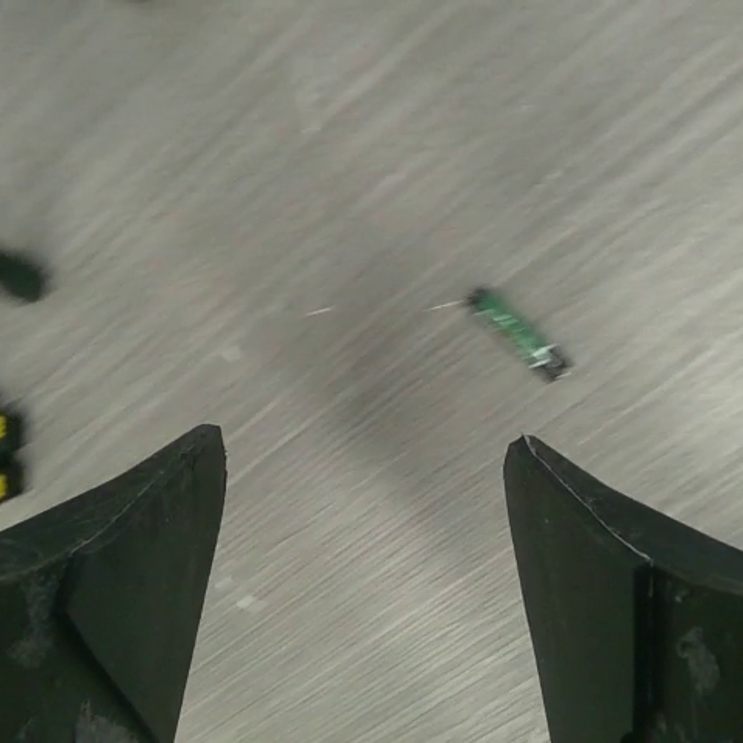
side-to-side offset of the battery from fingertips
Use cm. Right 6.2cm.
If we only count the gripper's forward direction, how far is the battery from the fingertips (cm)? Approximately 8.0cm.
